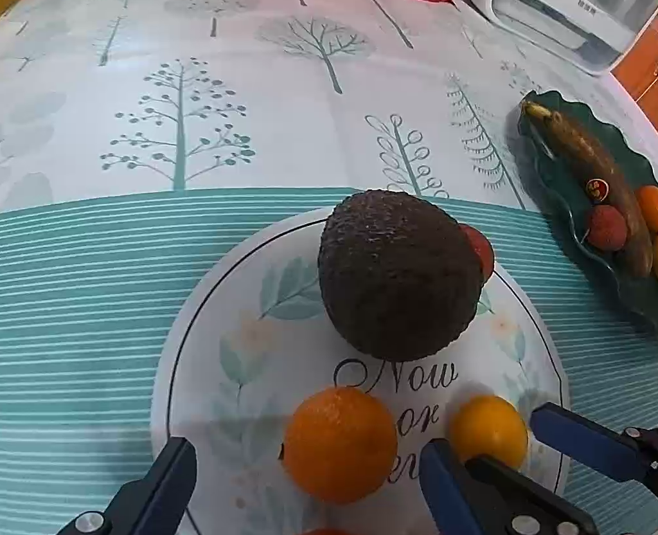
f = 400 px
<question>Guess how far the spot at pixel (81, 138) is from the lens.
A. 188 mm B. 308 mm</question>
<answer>A</answer>
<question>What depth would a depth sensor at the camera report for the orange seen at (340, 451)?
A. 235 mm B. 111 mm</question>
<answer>B</answer>
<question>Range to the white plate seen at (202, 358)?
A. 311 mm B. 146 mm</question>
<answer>B</answer>
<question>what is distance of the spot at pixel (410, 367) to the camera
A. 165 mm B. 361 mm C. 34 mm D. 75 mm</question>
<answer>A</answer>
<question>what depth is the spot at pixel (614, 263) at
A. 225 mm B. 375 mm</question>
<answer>A</answer>
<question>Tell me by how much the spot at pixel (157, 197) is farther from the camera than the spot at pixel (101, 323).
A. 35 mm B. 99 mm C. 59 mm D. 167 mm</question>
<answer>A</answer>
